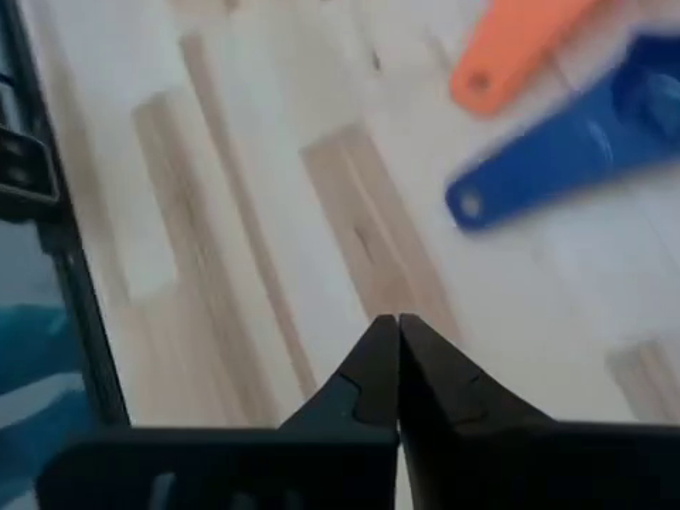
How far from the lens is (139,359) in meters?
0.26

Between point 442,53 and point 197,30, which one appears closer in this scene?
point 442,53

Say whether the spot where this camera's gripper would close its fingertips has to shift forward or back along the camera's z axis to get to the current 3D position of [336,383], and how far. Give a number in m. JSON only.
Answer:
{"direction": "back", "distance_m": 0.038}

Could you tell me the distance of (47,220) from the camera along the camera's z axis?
271 mm

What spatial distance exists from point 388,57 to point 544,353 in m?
0.16

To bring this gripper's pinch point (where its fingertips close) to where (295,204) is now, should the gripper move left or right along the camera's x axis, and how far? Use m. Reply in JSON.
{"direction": "left", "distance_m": 0.036}

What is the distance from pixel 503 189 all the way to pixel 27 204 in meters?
0.25

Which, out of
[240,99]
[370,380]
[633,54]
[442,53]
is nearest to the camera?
[370,380]

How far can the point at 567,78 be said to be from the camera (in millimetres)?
213

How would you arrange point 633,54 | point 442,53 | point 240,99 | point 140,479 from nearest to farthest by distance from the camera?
point 140,479 → point 633,54 → point 442,53 → point 240,99

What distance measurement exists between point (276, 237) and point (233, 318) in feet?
0.16

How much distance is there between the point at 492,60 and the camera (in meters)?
0.21

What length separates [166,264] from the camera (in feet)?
0.85

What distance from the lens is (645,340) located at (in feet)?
0.62

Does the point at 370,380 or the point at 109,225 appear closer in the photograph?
the point at 370,380

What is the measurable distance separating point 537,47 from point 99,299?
262 mm

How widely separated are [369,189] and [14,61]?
0.26 m

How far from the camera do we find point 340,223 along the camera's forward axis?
0.23 meters

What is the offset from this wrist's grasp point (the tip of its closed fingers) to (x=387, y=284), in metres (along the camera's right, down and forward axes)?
(0.010, -0.005, 0.114)

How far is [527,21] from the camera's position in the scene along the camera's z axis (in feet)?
0.66

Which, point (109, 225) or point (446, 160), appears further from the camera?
point (109, 225)

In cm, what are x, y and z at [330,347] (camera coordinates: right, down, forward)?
(-0.4, 4.5, 22.6)

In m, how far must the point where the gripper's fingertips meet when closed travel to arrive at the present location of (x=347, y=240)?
0.13

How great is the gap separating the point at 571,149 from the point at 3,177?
0.28 m

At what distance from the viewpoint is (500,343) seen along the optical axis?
0.20 metres

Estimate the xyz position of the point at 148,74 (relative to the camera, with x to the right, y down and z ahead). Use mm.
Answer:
(-116, -109, 280)

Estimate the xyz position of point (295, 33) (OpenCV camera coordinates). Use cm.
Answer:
(-2.5, -12.3, 25.6)
